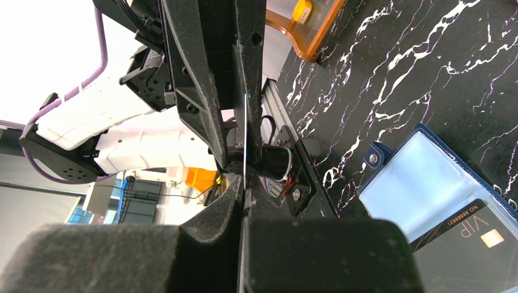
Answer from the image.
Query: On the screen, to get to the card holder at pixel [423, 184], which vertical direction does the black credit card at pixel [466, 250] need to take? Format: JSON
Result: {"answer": "up"}
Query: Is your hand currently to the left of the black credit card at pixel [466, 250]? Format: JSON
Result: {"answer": true}
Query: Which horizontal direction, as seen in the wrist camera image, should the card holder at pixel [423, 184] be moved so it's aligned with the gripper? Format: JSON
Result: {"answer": "left"}
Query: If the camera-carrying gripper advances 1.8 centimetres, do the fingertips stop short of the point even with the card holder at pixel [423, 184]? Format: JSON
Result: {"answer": true}
